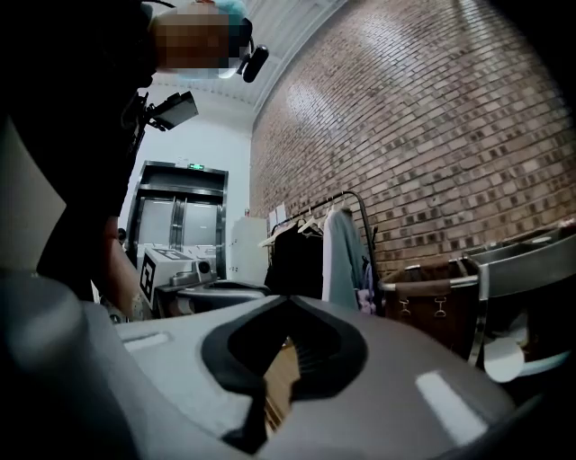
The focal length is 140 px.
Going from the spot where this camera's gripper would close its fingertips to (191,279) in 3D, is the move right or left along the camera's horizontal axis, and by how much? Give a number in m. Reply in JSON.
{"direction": "left", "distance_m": 0.121}

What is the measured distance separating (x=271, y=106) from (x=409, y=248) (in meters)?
3.526

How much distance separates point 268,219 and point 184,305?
2.001 metres

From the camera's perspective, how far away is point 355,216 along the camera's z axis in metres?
0.918

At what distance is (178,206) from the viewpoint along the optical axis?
2.319m

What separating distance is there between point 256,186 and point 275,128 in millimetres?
1164

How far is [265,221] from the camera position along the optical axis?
6.925 feet

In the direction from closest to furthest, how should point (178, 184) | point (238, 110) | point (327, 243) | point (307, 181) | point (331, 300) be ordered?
1. point (331, 300)
2. point (327, 243)
3. point (307, 181)
4. point (178, 184)
5. point (238, 110)

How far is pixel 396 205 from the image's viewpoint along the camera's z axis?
2.236 feet

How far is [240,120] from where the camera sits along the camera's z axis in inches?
128.78

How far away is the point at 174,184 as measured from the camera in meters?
2.282

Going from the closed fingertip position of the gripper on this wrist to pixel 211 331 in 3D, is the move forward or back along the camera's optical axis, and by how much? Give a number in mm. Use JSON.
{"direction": "back", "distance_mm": 56}

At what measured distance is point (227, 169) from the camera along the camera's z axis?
2861mm

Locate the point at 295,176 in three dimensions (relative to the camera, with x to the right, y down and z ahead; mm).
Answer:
(71, -636, 1558)

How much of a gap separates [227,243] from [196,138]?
8.965 ft

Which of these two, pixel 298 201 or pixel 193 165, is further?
pixel 193 165

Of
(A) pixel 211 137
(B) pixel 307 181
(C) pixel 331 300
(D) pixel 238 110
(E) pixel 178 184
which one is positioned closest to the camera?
(C) pixel 331 300

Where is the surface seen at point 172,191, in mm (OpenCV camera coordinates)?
(-2409, -783, 2239)

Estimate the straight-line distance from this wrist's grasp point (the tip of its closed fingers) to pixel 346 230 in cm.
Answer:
58.3

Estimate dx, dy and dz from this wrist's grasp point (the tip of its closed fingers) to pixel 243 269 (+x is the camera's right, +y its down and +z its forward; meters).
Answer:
(-0.619, 0.481, 1.650)

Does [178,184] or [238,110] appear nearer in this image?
[178,184]

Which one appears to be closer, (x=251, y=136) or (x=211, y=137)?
(x=211, y=137)

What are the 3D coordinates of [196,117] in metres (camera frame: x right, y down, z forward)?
(-2.546, -3.091, 2.654)

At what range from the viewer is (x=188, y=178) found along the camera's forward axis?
8.051 feet

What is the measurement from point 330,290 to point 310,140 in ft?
4.876

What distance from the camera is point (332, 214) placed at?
61.3 centimetres

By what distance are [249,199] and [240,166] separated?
0.885 m
